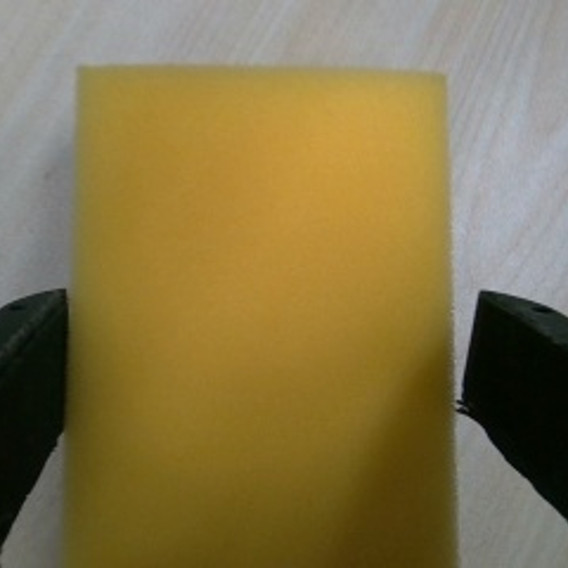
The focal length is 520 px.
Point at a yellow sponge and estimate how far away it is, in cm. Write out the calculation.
Pixel: (256, 431)
Edge pixels: (72, 317), (448, 317)
Apparent span = 448 - 72 = 376 px
Physical span: about 6.3 cm
Depth = focal length * physical span / apparent span = 520 * 6.3 / 376 = 8.7 cm
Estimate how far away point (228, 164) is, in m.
0.080
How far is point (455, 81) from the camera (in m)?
0.130
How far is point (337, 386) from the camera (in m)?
0.081
